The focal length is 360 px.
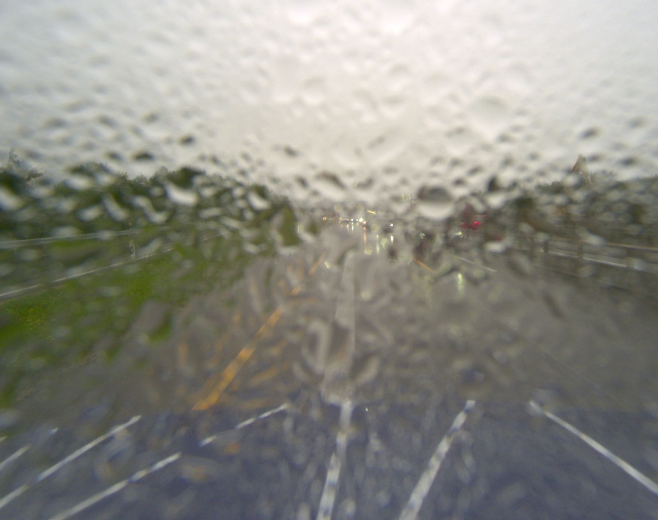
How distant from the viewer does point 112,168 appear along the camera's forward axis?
126ft

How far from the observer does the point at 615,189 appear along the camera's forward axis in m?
48.3

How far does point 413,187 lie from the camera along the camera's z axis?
159 feet

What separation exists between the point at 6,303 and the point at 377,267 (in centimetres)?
922

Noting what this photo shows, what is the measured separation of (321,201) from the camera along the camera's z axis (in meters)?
57.5

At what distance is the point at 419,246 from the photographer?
1430 centimetres

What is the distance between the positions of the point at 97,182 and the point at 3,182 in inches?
408

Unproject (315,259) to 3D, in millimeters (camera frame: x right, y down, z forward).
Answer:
(-480, -83, 14517)

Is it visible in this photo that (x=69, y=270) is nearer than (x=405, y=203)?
Yes

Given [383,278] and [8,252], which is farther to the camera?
[8,252]

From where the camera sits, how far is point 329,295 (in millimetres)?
7784

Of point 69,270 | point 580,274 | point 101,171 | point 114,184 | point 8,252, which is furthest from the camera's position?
point 101,171

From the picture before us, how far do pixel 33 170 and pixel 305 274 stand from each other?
937 inches

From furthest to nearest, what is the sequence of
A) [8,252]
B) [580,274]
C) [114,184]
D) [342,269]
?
[114,184], [8,252], [342,269], [580,274]

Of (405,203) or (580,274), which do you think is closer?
(580,274)

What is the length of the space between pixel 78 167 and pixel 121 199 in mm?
4586

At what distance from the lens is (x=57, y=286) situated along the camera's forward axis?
10121 mm

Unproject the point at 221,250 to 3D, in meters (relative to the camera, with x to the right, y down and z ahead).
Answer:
(-5.68, -0.60, 19.48)

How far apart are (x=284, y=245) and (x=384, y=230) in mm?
18283

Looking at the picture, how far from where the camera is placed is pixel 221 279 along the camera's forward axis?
9.90 m

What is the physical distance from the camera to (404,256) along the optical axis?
46.4 ft

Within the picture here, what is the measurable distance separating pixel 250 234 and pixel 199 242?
1044cm

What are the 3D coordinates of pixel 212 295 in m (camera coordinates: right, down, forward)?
(-2.68, 0.80, 8.60)
